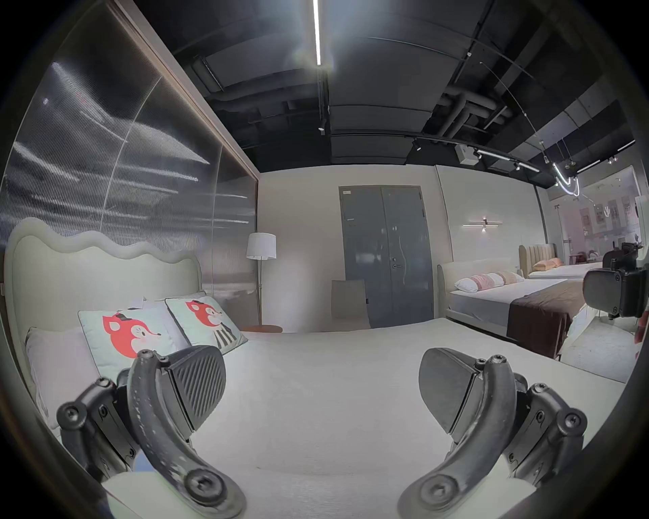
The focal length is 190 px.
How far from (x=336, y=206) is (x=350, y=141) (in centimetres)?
104.2

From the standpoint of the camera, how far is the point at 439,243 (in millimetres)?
2882

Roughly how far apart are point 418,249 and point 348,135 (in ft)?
6.76

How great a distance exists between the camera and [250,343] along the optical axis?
42.57 inches

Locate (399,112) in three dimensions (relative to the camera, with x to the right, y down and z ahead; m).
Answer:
(0.918, -1.804, 1.799)

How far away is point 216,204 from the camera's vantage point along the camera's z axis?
73.12 inches

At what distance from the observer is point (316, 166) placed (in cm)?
306.4

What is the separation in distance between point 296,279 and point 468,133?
4.78m

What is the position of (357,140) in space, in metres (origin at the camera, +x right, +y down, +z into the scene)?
(0.472, -1.727, 2.436)

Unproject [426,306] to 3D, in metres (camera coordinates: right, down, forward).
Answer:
(1.672, 0.777, 2.822)

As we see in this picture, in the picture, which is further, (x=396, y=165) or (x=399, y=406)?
(x=396, y=165)

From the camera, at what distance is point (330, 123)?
2062mm

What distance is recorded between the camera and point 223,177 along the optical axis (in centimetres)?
198.2

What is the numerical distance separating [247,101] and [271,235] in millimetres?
2244

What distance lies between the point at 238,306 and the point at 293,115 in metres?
3.27

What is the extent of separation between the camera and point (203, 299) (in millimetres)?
1023

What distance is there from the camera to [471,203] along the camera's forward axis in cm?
288.5

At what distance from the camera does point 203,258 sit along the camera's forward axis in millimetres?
1581

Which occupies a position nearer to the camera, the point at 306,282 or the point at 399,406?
the point at 399,406

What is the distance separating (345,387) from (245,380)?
0.40m
